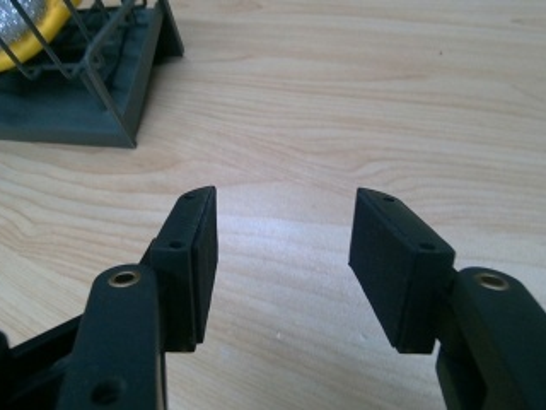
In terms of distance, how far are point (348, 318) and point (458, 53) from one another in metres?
0.17

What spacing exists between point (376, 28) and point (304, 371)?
22.2 cm

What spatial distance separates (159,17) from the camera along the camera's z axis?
9.27 inches

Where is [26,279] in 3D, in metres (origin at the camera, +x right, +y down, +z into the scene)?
(-0.125, 0.038, 0.182)

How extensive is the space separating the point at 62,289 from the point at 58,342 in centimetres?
12.9

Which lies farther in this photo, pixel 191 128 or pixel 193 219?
pixel 191 128

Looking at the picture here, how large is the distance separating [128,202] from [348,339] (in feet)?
0.43

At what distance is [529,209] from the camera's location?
6.53 inches

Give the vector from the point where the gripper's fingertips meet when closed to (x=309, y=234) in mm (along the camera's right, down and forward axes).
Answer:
(14, 7, 61)

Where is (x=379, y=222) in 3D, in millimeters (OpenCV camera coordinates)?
(25, 4, 90)

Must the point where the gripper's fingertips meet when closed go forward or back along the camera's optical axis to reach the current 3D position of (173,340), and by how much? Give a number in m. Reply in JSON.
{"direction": "back", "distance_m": 0.035}

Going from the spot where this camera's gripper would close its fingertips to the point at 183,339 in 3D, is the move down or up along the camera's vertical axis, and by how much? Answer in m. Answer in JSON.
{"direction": "down", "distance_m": 0.022}

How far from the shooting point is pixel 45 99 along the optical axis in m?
0.23

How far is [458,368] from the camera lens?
70 millimetres

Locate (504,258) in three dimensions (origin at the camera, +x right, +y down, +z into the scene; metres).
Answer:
(0.095, 0.022, 0.156)

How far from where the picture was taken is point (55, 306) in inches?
6.75

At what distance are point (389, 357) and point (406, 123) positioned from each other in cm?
12.1

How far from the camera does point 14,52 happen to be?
19.0 centimetres

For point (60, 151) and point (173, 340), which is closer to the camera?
point (173, 340)

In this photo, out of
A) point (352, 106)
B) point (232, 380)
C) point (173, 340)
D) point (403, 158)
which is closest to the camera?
point (173, 340)

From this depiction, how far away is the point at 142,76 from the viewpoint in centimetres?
22.6

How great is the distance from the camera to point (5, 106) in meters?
0.24

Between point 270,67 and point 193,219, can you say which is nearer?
point 193,219

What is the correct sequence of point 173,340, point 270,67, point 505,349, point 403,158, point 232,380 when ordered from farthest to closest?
point 270,67, point 403,158, point 232,380, point 173,340, point 505,349

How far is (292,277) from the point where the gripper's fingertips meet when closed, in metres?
0.06

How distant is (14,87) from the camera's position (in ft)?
0.79

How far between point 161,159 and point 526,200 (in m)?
0.18
